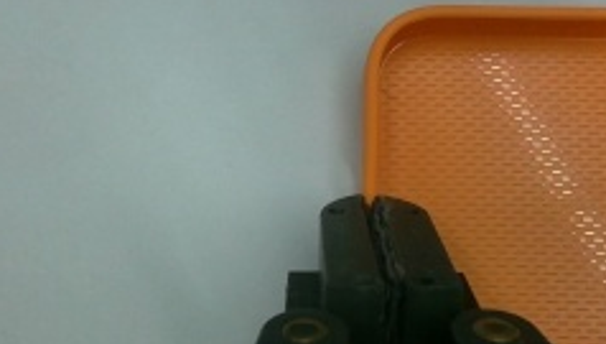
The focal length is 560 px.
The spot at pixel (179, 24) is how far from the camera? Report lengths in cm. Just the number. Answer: 12.6
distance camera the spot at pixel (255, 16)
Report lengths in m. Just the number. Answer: 0.125
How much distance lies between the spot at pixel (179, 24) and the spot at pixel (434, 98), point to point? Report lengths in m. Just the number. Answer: 0.060
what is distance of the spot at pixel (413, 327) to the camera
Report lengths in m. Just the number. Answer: 0.069
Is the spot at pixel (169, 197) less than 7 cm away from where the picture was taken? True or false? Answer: false
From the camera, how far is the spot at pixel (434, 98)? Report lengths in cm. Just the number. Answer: 10.1
